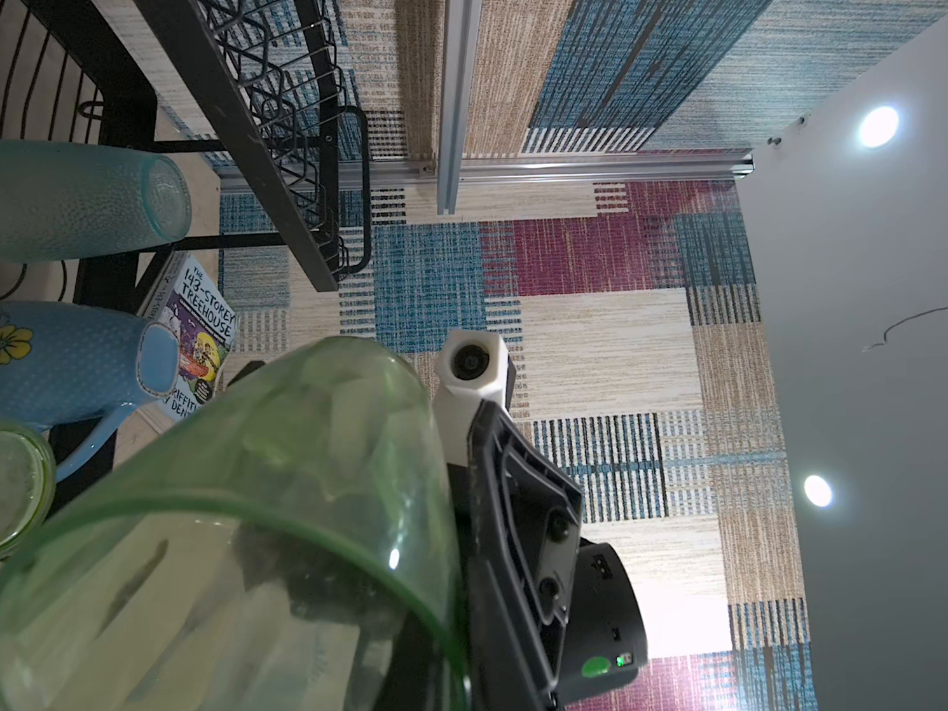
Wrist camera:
Question: How far must I translate sideways so my jaws align with the light-blue mug near (x=60, y=358), in centimeters? Tell me briefly.
Answer: From here, 25.5 cm left.

Question: How far from the tips of my gripper is the teal cup near (x=60, y=196), in centimeters? Tell me briefly.
Answer: Around 34.7 cm, I'd say.

Question: I want to know how far the light-blue mug near (x=60, y=358) is from the camera. Use centimeters. Answer in a sentence.
Answer: The depth is 27.3 cm.

